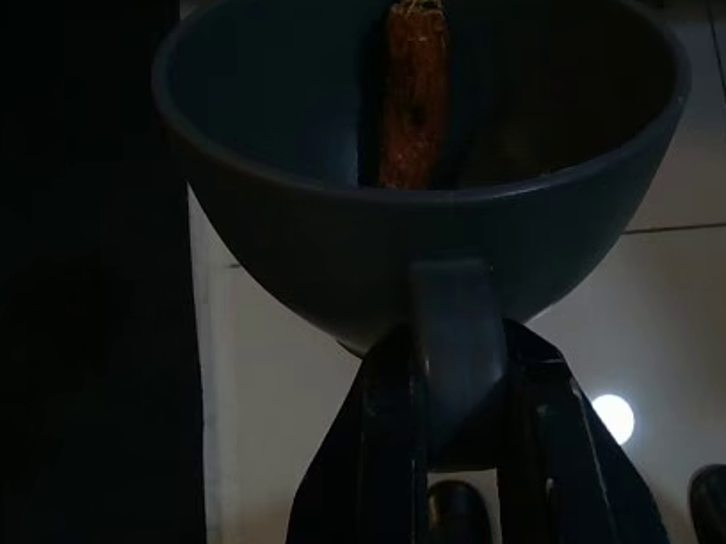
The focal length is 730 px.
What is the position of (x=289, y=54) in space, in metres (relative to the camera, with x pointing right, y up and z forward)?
(-0.018, 0.053, 0.177)

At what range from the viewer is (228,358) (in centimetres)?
68.7

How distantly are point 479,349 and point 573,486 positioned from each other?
0.082 feet

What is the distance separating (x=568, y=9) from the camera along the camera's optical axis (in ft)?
0.539

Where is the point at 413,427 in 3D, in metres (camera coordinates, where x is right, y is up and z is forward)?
(0.005, -0.017, 0.077)

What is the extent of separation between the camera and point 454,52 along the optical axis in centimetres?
18.7

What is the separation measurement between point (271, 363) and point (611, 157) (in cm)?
61.1

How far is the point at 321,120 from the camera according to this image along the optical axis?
0.190 meters

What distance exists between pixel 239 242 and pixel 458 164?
3.68 inches

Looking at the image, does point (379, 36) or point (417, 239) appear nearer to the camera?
point (417, 239)

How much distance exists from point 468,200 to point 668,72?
5.6cm

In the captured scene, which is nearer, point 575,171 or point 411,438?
point 411,438

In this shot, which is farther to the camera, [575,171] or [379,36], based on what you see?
[379,36]

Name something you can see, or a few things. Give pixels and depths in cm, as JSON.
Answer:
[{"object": "sausage", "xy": [413, 91], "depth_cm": 17.8}]

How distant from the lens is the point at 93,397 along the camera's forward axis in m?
0.664

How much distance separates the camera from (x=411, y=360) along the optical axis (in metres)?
0.091

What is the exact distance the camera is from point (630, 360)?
69.1 cm

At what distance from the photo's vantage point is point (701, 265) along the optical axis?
71.7 cm
